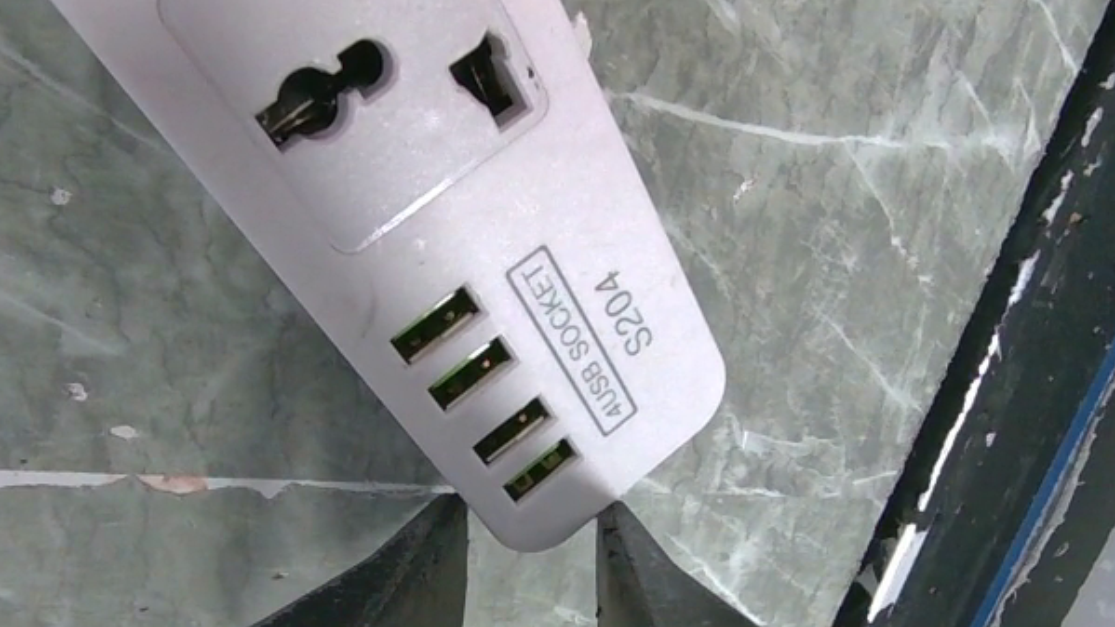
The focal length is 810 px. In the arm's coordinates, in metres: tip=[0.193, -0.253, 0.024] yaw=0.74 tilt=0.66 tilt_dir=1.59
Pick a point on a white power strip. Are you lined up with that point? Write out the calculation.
White power strip: at (371, 97)
Going straight down, the gripper lands at: (531, 512)
Gap right in the image ≈ -0.027 m
Gap up in the image ≈ 0.072 m
Image right, in the arm's axes = (cos(yaw), sin(yaw)) = (cos(0.74), sin(0.74)) = (0.738, 0.674)
Image up, in the arm's axes = (-sin(yaw), cos(yaw)) = (-0.674, 0.738)
Move = gap right × image right + gap up × image up = -0.027 × (0.738, 0.674) + 0.072 × (-0.674, 0.738) = (-0.068, 0.035) m
New position = tip + move = (0.193, -0.253) + (-0.068, 0.035) = (0.125, -0.218) m
Distance to move = √((-0.068)² + 0.035²) = 0.076 m
Lined up (within 0.02 m)? 0.076 ≥ 0.02, so no
